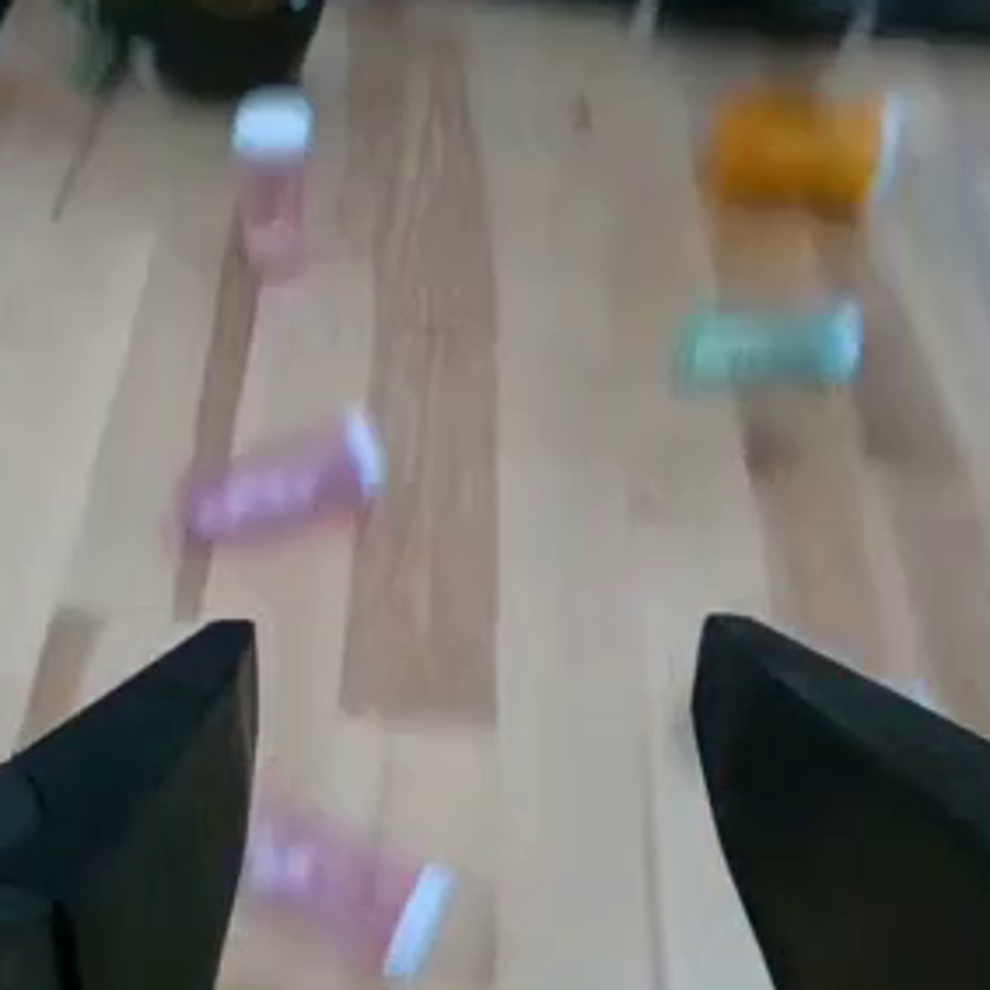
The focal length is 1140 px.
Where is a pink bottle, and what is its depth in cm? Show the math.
Location: (302, 481)
Opposite edges: (185, 527), (380, 448)
Size in pixels = sqrt((380 - 185)^2 + (527 - 448)^2) = 210 px
True size: about 6.7 cm
Depth = focal length * true size / size in pixels = 1140 * 6.7 / 210 = 36.4 cm
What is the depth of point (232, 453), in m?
0.381
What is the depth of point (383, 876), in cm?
29.4
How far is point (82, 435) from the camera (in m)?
0.380
